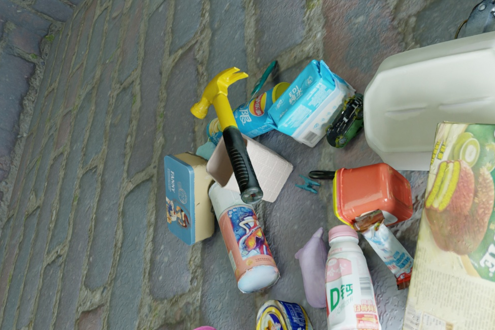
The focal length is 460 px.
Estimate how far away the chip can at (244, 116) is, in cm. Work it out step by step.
Opposite edges: (206, 130), (289, 84)
Real size across the line of sight ~ 18.2 cm
Apparent size = sqrt((289 - 206)**2 + (130 - 84)**2) = 95 px
Distance from the camera = focal length * real size / apparent size = 460 * 18.2 / 95 = 88.1 cm
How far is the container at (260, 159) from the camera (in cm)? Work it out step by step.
Opposite edges: (214, 149), (283, 187)
Real size across the line of sight ~ 13.6 cm
Apparent size = sqrt((283 - 214)**2 + (187 - 149)**2) = 79 px
Distance from the camera = focal length * real size / apparent size = 460 * 13.6 / 79 = 79.2 cm
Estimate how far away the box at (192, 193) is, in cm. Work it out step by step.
Opposite edges: (187, 152), (192, 244)
Real size across the line of sight ~ 17.7 cm
Apparent size = sqrt((192 - 187)**2 + (244 - 152)**2) = 92 px
Distance from the camera = focal length * real size / apparent size = 460 * 17.7 / 92 = 88.5 cm
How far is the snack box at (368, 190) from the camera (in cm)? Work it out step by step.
Opposite edges: (332, 192), (411, 192)
Real size across the line of sight ~ 10.3 cm
Apparent size = 411 - 332 = 79 px
Distance from the camera = focal length * real size / apparent size = 460 * 10.3 / 79 = 60.0 cm
